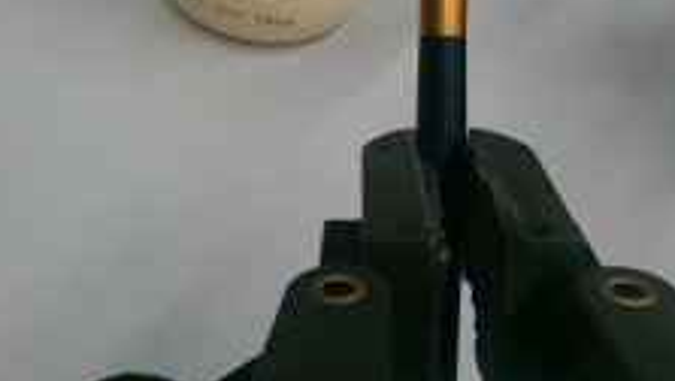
> Measure the straight-line distance from point 83,68 to point 334,143. Measure in m. Digits only.
0.115
> Please report the distance between the lens and point 183,346. Measure in m. Digits only.
0.224
> how far between point 183,346 and point 207,52
Measure in m. Digits only.
0.147
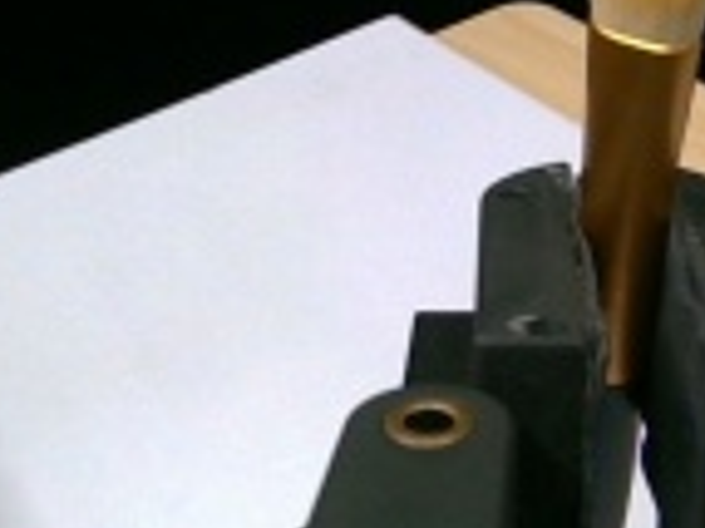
> Measure the straight-line distance from point 244,451 to point 17,91. Measure in m. Digits only.
0.634
> Please report the distance between the lens and point 273,135. Measure in m. Digits only.
0.560
> how far between point 327,106 and point 273,135
Measure in m. Digits only.
0.035
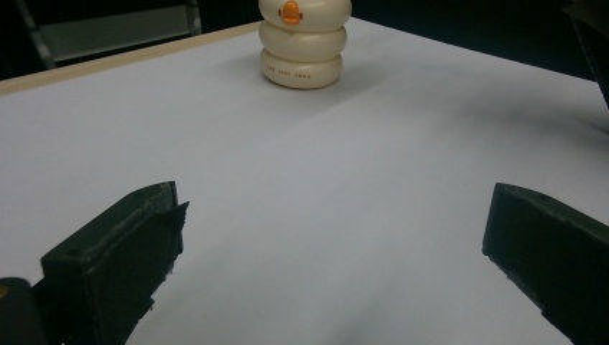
> Measure the straight-line distance from point 260,298 to the cup near 302,43. Measure in m. Digits only.
0.259
> Please report the distance between the lens and point 66,88. Measure in m. Digits only.
0.334
> how far between point 411,298 and point 144,25
Measure in m. Digits only.
1.867
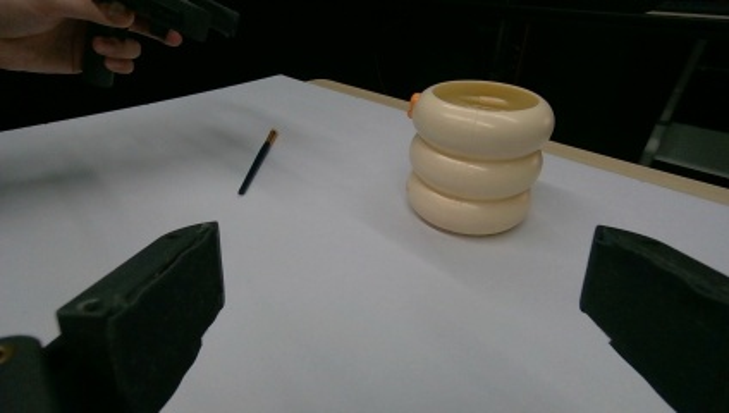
> Measure the straight-line distance from the holder near 480,159 to the brush near 257,162. Measure in m. Digits only.
0.239
> Please report the distance between the lens and the holder near 480,159. Measure in m. Digits only.
0.256
> how far between point 447,248 and point 557,324
Measure in m. Digits only.
0.088
